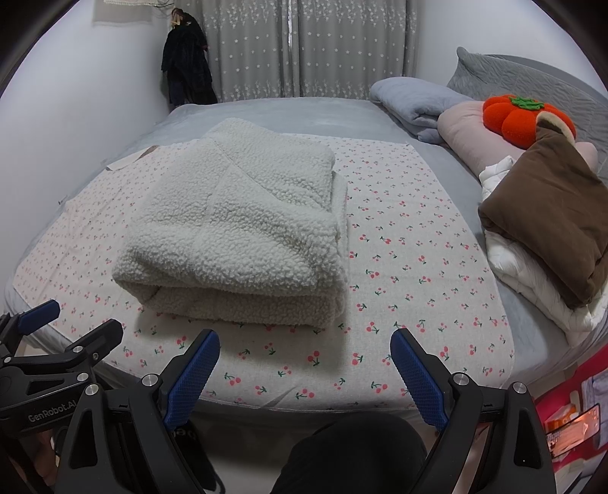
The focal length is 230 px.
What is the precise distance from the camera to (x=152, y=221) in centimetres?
19.2

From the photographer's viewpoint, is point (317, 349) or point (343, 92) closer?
point (317, 349)

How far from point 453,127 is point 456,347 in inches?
28.46

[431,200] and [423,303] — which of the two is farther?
[431,200]

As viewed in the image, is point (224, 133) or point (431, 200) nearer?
point (224, 133)

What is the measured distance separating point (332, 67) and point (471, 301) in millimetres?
2337

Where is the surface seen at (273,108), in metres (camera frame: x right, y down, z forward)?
(-0.171, -0.812, 0.991)

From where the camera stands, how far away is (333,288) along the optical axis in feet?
0.583

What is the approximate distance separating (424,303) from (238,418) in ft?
0.833

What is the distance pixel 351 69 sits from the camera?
159.6 centimetres

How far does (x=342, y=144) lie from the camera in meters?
0.603

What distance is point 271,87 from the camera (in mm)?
1738

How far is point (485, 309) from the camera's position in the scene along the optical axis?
0.252m

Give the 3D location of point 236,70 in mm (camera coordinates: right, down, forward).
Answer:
(-666, -1863, 1566)

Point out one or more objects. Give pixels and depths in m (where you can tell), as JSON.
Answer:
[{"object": "orange pumpkin cushion", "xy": [521, 118]}, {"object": "bed", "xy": [296, 114], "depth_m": 0.876}, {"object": "pink pillow", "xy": [467, 125], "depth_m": 0.502}, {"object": "brown folded cloth", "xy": [547, 213]}]

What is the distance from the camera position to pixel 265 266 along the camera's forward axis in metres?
0.177

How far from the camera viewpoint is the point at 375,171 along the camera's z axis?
486mm

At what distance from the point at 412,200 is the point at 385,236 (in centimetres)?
14.6
